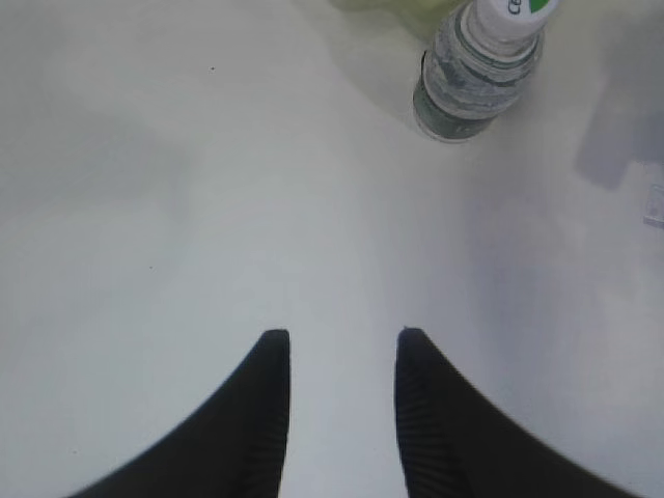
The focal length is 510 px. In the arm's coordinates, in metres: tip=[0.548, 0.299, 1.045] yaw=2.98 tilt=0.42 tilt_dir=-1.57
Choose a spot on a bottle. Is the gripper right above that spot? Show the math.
Bottle: pixel (480, 61)
Spot straight below the gripper: (361, 295)
Offset right in the image ≈ 0.059 m
Offset up in the image ≈ 0.125 m
Image right, in the arm's axes = (cos(yaw), sin(yaw)) = (cos(2.98), sin(2.98)) = (-0.987, 0.161)
Image up, in the arm's axes = (-sin(yaw), cos(yaw)) = (-0.161, -0.987)
Move = offset right × image right + offset up × image up = 0.059 × (-0.987, 0.161) + 0.125 × (-0.161, -0.987) = (-0.078, -0.114) m
Target = tip + move = (0.548, 0.299) + (-0.078, -0.114) = (0.470, 0.185) m
Length of the move = √((-0.078)² + (-0.114)²) = 0.138 m
Lined up (within 0.02 m)? 0.138 ≥ 0.02, so no
